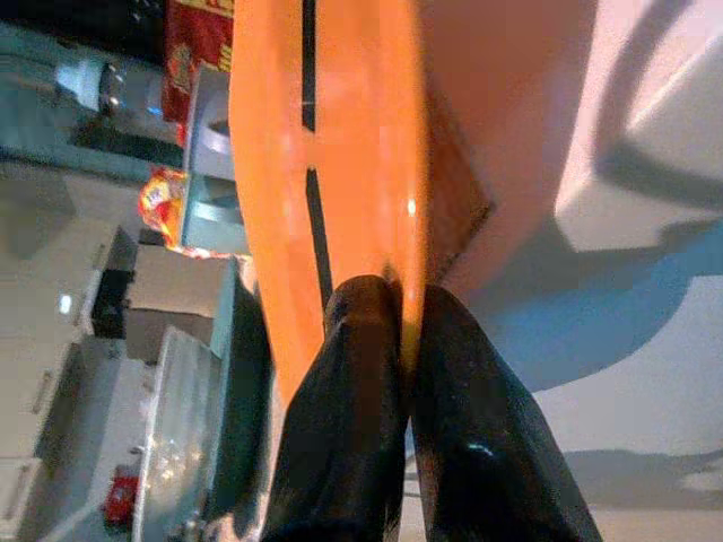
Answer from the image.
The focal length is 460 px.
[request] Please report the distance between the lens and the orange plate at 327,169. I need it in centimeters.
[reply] 16.0
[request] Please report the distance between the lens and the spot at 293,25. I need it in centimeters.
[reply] 16.8
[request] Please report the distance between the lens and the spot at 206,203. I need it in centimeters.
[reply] 39.6
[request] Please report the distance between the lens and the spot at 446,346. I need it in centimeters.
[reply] 6.9
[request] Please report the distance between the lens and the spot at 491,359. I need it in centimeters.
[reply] 6.8
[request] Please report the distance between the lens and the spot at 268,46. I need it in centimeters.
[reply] 19.0
